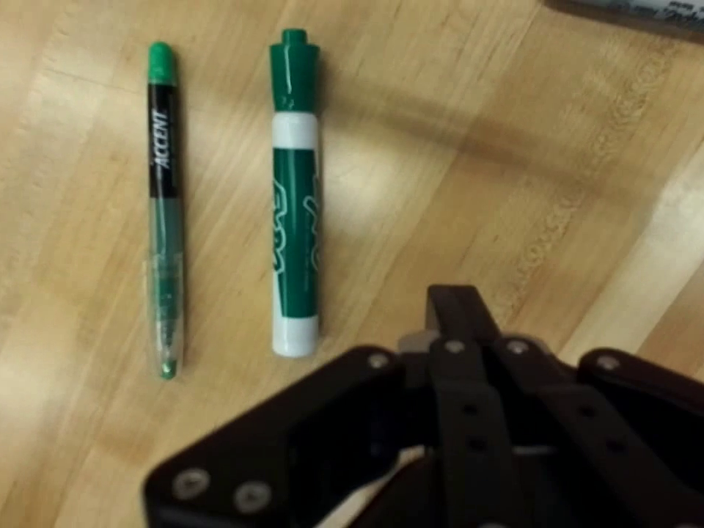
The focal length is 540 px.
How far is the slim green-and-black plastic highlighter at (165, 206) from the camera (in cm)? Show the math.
Real span ≈ 13.5 cm
Edge pixels: (165, 44), (167, 379)
Span in the image = √((167 − 165)² + (379 − 44)²) = 335 px
Depth = focal length × real span ÷ span in the image = 540 × 13.5 ÷ 335 = 21.8 cm
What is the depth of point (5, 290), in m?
0.239
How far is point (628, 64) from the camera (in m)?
0.199
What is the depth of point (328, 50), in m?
0.206
